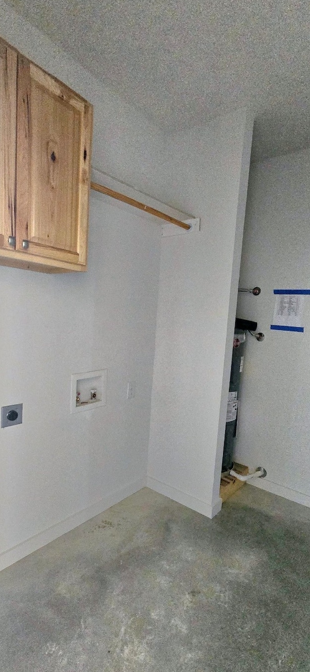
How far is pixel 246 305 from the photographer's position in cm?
291

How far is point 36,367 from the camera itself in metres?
1.72

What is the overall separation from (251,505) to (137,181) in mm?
2571

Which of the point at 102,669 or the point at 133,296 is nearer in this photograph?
the point at 102,669

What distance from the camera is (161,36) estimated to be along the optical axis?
1.61m

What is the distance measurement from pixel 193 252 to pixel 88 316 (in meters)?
0.91

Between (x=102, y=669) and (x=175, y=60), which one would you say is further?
(x=175, y=60)

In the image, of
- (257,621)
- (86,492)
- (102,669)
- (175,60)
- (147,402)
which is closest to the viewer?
(102,669)

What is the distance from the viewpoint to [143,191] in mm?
2357

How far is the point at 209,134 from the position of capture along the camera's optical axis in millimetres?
2281

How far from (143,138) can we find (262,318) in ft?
5.49

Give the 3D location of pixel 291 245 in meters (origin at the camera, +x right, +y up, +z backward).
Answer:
(1.10, 0.73, -2.66)

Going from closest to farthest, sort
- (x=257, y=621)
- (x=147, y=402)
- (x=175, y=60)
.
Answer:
(x=257, y=621), (x=175, y=60), (x=147, y=402)

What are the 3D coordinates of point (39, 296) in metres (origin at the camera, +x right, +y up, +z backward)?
(-0.61, 0.21, -1.71)

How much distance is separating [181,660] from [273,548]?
0.96 meters

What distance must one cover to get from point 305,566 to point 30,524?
1635 millimetres

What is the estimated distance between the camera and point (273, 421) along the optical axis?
274cm

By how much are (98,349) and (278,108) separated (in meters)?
1.90

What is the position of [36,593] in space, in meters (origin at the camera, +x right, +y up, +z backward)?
(-0.59, -1.27, -1.52)

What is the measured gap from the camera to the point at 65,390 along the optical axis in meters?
1.90

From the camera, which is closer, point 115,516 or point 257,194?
point 115,516

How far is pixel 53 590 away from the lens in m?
1.55

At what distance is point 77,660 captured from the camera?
124 centimetres
